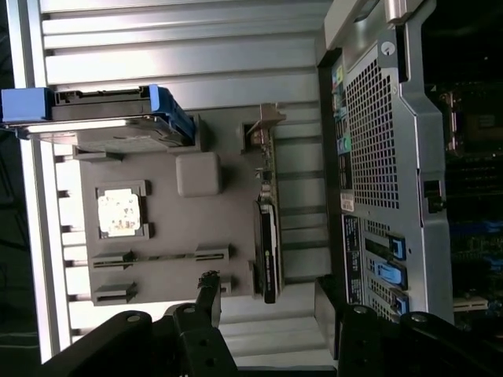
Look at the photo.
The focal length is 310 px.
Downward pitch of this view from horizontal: 89 deg
